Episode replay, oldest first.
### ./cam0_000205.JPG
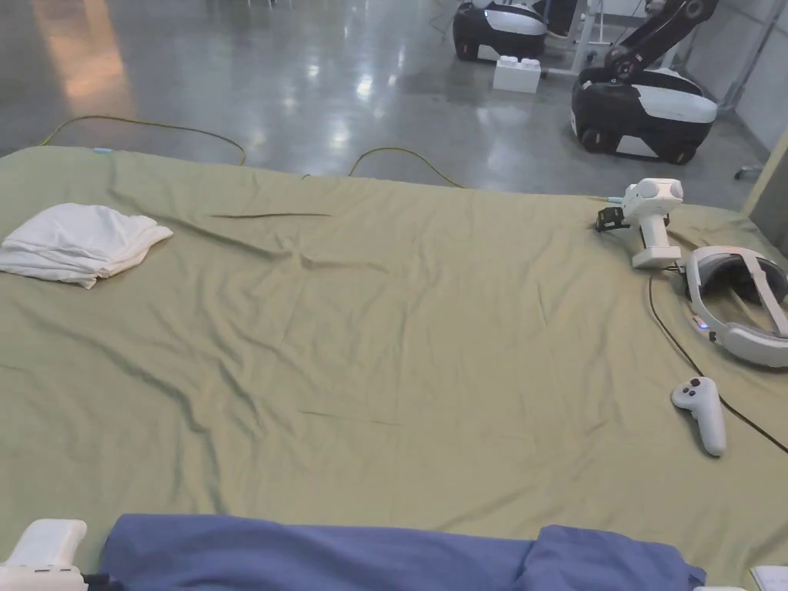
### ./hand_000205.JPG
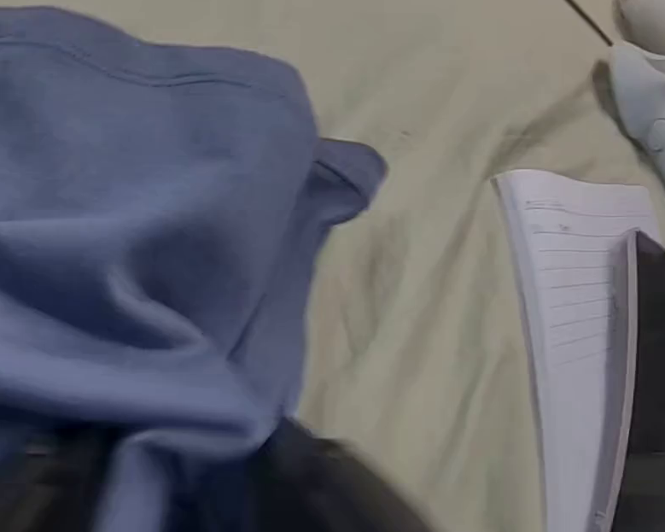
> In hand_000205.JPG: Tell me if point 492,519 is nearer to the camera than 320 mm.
yes
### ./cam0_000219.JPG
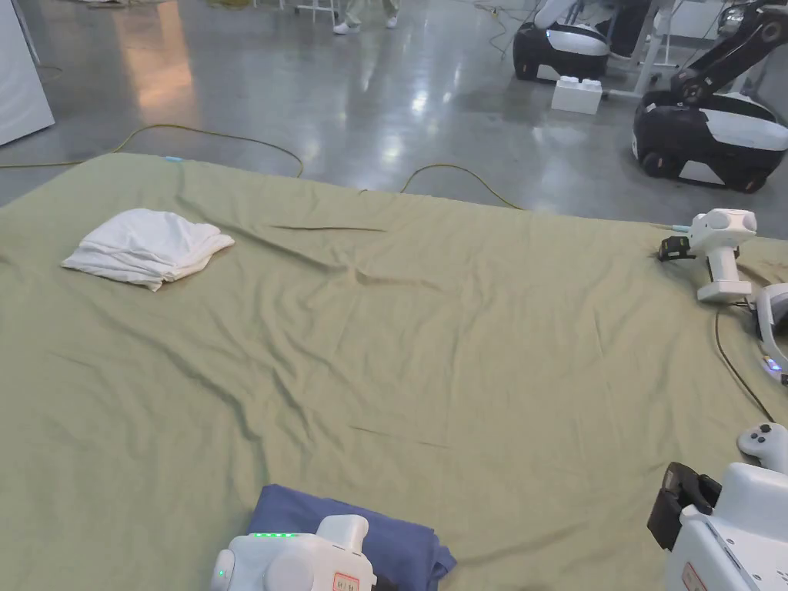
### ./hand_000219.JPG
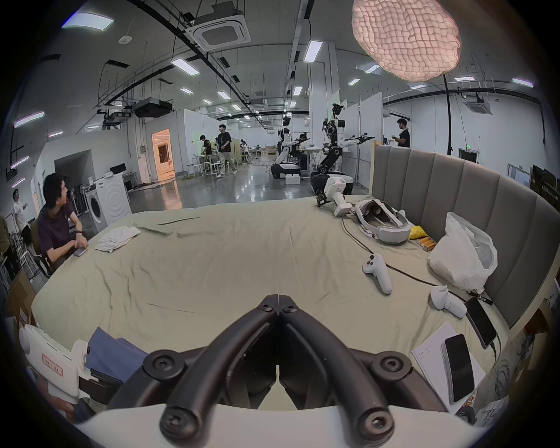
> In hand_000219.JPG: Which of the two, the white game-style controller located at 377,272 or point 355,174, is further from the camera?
point 355,174
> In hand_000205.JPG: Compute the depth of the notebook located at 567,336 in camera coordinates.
205 mm
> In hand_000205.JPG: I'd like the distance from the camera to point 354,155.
180 mm
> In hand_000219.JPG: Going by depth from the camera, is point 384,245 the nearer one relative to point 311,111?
yes
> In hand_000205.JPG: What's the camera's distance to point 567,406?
193 mm
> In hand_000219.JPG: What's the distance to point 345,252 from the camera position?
509 mm
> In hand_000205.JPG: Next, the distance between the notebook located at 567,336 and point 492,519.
84 mm
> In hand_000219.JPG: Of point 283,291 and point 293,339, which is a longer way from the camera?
point 283,291
